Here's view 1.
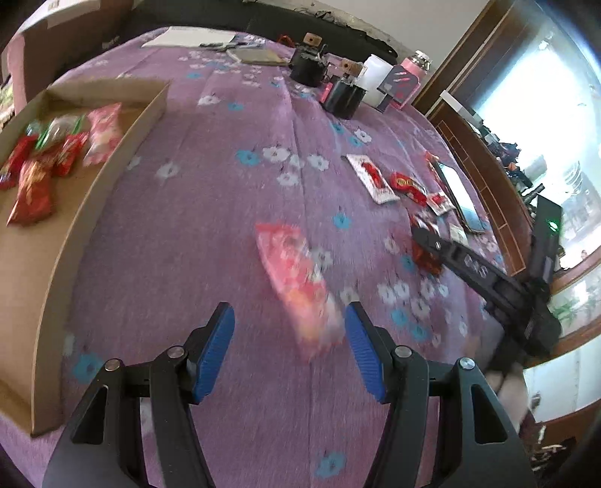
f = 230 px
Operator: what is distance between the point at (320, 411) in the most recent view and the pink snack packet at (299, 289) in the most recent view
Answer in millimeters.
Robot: 84 millimetres
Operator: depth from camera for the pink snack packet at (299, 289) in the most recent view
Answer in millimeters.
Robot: 143 millimetres
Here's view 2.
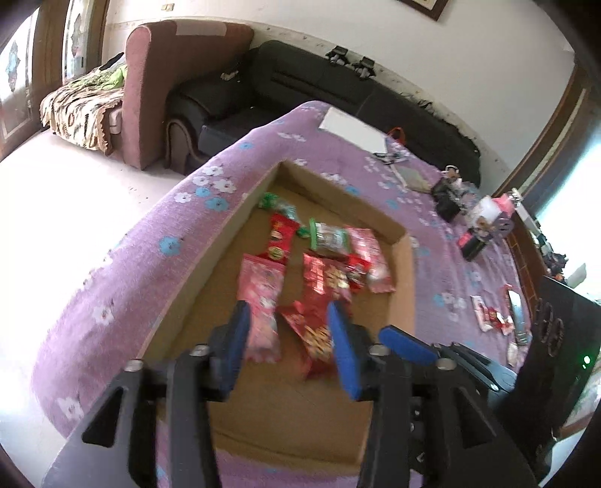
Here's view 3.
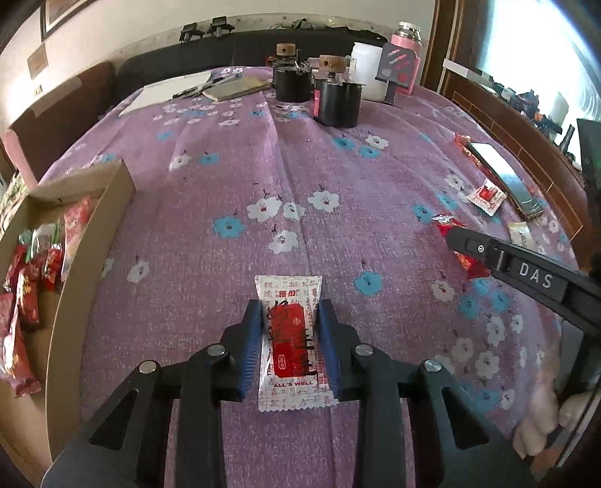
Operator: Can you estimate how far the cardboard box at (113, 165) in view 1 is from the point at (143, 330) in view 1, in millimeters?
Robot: 111 millimetres
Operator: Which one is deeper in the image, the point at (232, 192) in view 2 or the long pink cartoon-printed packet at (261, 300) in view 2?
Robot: the point at (232, 192) in view 2
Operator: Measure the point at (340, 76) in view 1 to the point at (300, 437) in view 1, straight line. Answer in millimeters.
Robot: 414 millimetres
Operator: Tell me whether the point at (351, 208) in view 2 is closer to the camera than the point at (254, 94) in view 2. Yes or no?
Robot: yes
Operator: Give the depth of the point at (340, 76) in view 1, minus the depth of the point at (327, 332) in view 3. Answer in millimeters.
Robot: 183 millimetres
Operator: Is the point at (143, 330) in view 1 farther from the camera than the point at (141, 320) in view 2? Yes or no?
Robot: no
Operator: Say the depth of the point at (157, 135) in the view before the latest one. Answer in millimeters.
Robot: 1085 millimetres
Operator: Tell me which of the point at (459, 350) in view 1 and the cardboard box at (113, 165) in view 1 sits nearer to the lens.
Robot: the cardboard box at (113, 165) in view 1
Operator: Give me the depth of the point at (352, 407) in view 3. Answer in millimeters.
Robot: 97 millimetres
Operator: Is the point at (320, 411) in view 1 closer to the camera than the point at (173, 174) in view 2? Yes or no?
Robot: yes
